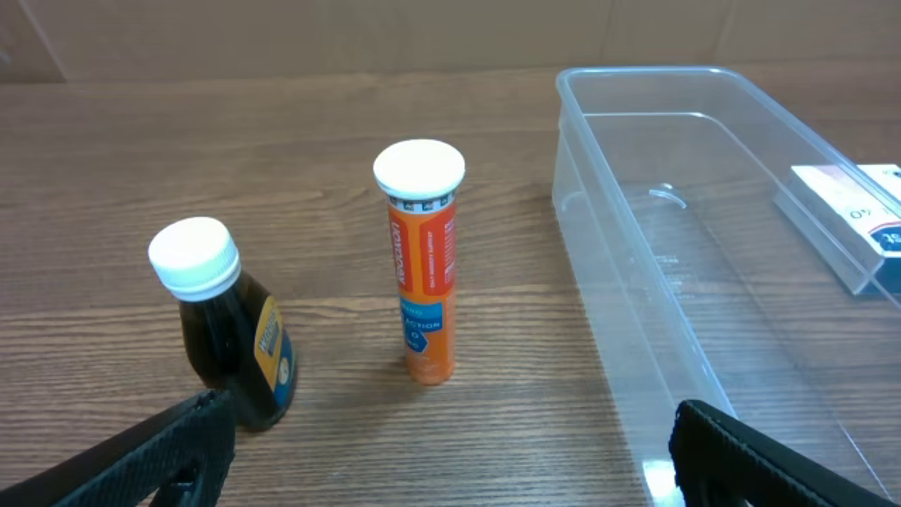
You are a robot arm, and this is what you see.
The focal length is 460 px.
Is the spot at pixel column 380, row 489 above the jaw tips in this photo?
no
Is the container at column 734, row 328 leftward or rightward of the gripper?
right
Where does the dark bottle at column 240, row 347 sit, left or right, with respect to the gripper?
left
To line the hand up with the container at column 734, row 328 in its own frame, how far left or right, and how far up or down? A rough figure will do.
7 in right; 4 in down
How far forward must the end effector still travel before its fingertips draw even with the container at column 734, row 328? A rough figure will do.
6 in
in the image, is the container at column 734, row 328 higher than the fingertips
yes
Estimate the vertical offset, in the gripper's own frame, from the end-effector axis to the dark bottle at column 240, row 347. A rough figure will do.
2 in down
